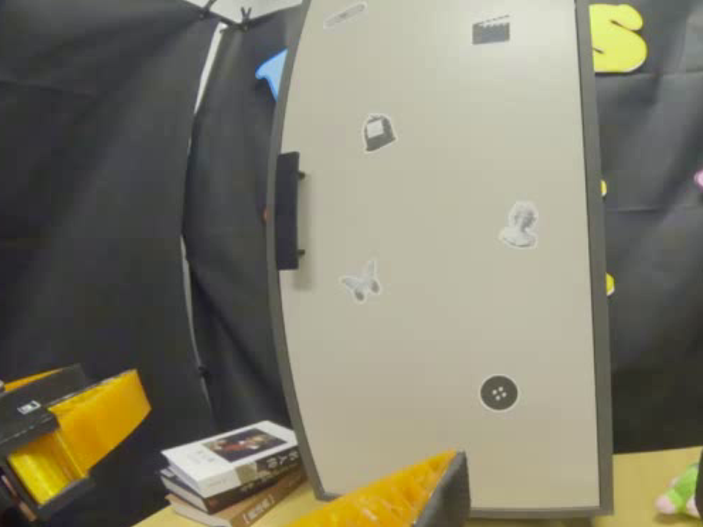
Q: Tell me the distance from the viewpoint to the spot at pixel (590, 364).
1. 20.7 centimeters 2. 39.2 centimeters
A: 2
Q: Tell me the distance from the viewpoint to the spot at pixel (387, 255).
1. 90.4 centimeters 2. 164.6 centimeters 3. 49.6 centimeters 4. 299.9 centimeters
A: 3
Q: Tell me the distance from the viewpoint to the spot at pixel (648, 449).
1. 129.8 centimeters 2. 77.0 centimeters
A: 2
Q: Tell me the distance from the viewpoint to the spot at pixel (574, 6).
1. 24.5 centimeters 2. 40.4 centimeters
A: 2
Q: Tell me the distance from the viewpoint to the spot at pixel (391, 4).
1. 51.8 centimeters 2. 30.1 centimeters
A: 1
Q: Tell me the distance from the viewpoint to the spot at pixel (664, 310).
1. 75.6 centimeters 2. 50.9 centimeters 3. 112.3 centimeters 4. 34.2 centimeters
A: 1
